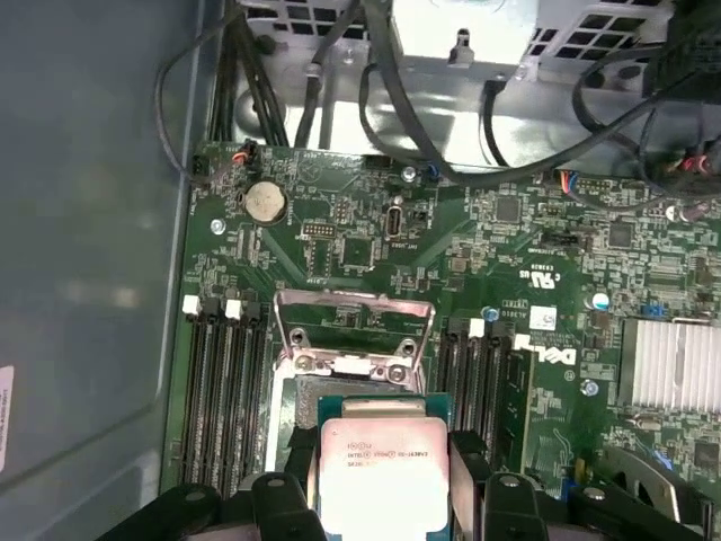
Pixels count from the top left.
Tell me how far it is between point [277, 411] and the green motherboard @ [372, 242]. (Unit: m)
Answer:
0.098
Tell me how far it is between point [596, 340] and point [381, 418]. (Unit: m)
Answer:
0.139
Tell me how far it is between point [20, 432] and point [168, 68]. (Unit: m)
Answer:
0.153
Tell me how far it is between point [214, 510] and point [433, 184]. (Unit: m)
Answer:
0.179
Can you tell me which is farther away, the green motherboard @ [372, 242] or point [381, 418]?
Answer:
green motherboard @ [372, 242]
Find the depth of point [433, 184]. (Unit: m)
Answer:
0.229
